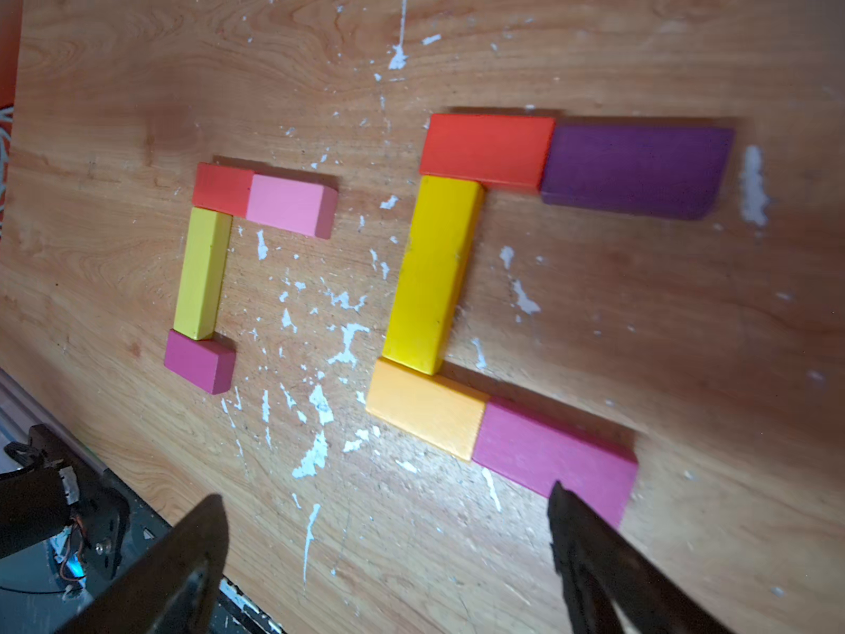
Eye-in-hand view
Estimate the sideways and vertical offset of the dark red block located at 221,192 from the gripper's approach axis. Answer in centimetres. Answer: 11.9 cm left / 4.5 cm up.
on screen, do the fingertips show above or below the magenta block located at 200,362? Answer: Below.
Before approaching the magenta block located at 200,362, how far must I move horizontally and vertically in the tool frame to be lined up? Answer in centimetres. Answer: 13.9 cm left / 6.0 cm down.
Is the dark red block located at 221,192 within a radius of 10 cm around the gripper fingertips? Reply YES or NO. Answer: NO.
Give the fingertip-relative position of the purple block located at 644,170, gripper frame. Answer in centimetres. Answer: 9.8 cm right / 7.1 cm up / 8.3 cm forward.
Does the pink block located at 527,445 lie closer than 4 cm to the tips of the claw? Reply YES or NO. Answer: NO.
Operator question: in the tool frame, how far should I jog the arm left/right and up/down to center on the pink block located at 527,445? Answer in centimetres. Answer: 6.0 cm right / 3.1 cm down.
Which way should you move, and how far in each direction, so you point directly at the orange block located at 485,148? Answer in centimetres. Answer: 4.4 cm right / 7.6 cm up.
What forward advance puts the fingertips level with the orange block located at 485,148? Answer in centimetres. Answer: Roughly 11.7 cm.
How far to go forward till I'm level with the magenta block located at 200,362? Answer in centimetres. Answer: Roughly 15.2 cm.
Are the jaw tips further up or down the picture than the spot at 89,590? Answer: Up.
